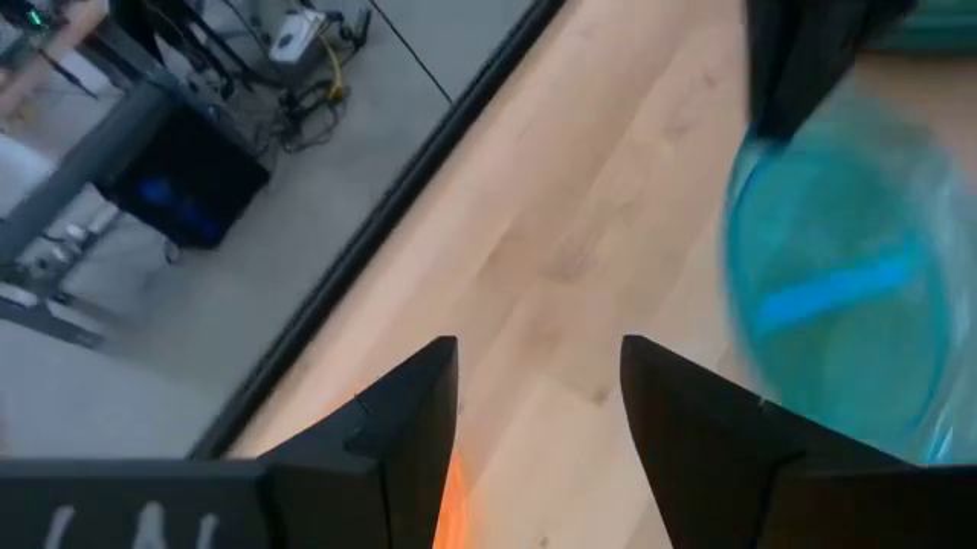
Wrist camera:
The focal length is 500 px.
Q1. Does reaching the plate at (x=855, y=290) mean moving the hand left or right?
A1. Right

Q2. Depth reading at the plate at (x=855, y=290)?
A2. ~18.6 centimetres

